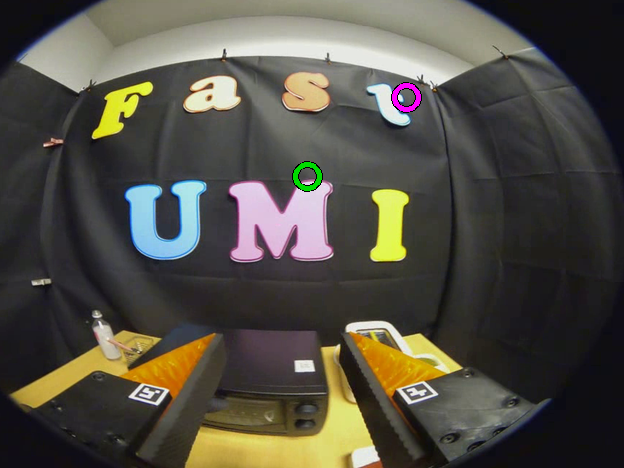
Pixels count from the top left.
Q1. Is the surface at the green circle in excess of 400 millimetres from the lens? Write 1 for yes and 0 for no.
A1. 1

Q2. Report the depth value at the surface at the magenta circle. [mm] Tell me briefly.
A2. 928 millimetres.

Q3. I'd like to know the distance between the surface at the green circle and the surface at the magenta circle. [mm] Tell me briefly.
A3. Roughly 741 millimetres in a straight line.

